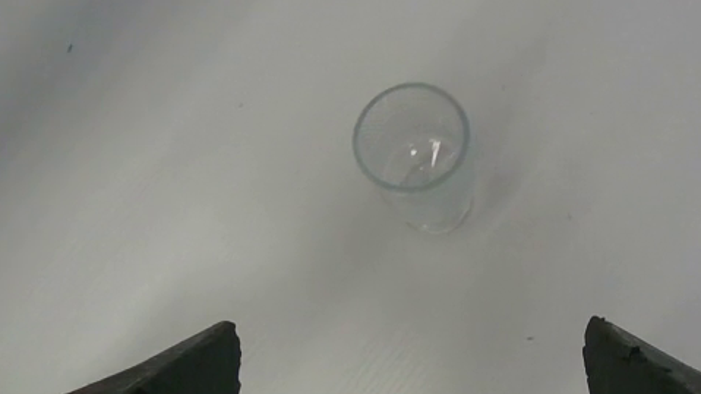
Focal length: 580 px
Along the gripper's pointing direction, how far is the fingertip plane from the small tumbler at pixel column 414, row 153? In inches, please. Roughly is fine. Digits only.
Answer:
9
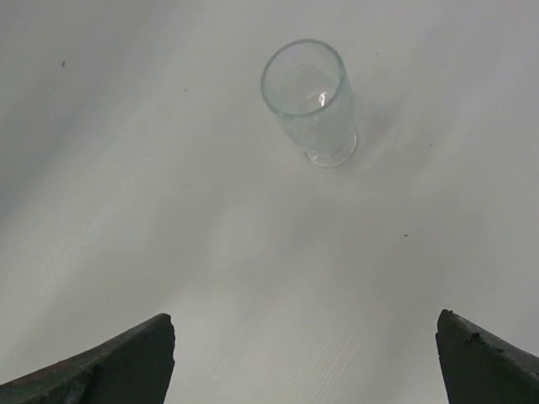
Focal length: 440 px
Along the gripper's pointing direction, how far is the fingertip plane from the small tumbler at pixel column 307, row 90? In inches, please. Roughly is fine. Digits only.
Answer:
11
